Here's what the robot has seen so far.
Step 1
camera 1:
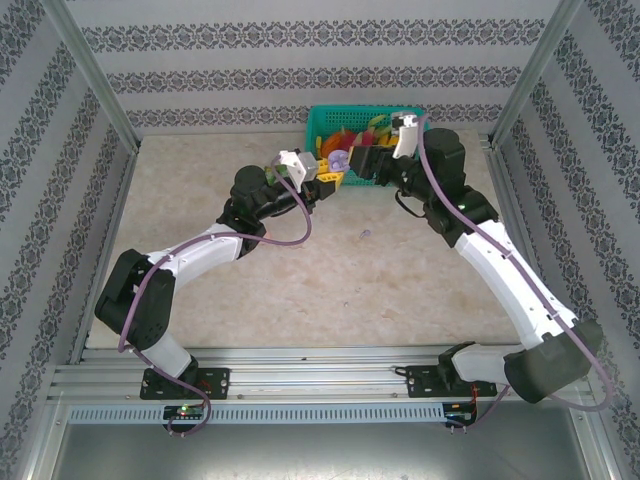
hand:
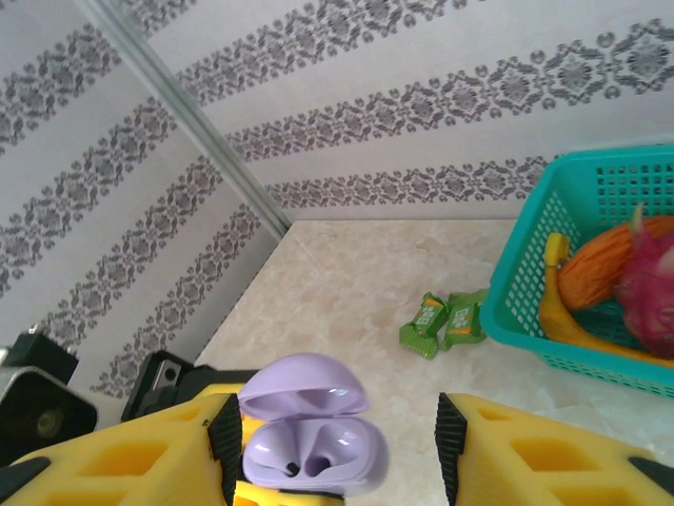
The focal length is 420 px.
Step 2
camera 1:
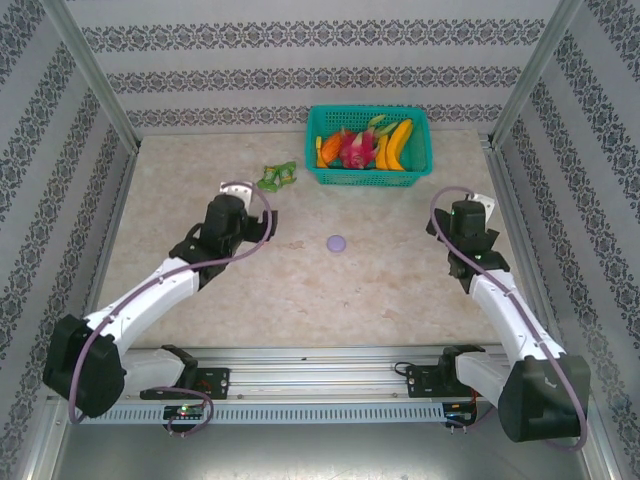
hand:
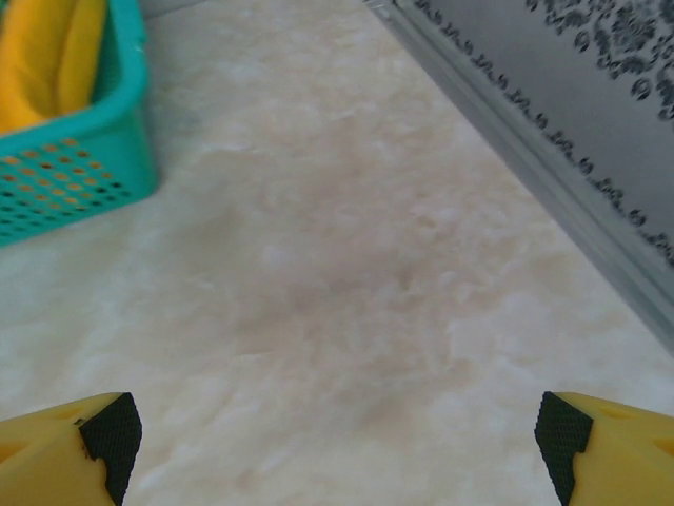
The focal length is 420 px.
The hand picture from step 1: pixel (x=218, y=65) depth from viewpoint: 0.668 m
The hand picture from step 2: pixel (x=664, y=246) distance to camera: 0.307 m
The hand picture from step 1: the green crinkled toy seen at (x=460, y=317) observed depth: 0.517 m
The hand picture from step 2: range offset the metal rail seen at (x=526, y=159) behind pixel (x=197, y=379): 0.091 m
